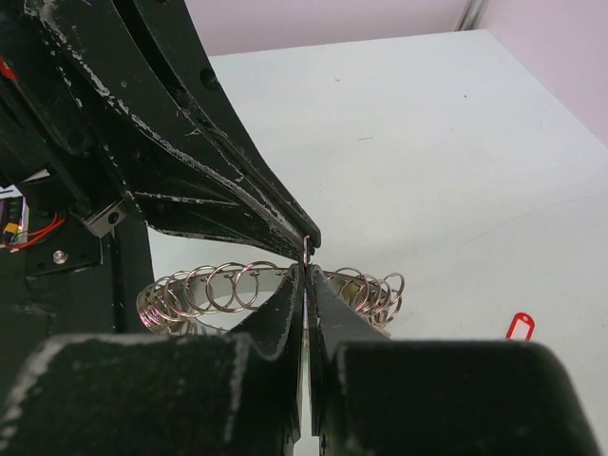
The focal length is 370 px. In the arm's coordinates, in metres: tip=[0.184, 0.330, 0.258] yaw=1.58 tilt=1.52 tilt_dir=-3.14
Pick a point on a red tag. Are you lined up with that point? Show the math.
Red tag: pixel (522, 323)
Spot straight below the gripper: (284, 402)
Error right in the image: about 0.260 m
Error up in the image: about 0.082 m
Image right, in the arm's axes = (cos(yaw), sin(yaw)) = (cos(1.58), sin(1.58)) = (-0.009, 1.000)
Image up, in the arm's axes = (-sin(yaw), cos(yaw)) = (-1.000, -0.009)
Move = error right * image right + error up * image up = 0.260 * (-0.009, 1.000) + 0.082 * (-1.000, -0.009) = (-0.084, 0.259) m
Target = tip + move = (0.184, 0.330) + (-0.084, 0.259) = (0.100, 0.589) m
Distance to move = sqrt((-0.084)^2 + 0.259^2) = 0.272 m
Lined up (within 0.02 m)? 0.272 >= 0.02, so no
